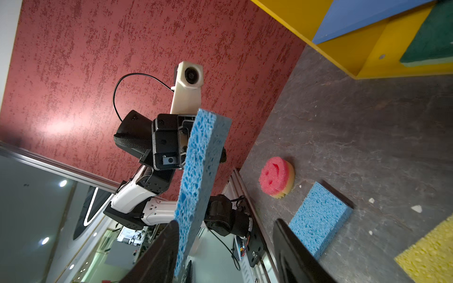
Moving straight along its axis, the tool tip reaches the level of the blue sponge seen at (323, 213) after 13.6cm.
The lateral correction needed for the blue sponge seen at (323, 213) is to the right.
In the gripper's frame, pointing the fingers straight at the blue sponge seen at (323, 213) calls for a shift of 18.5cm right and 16.0cm down.
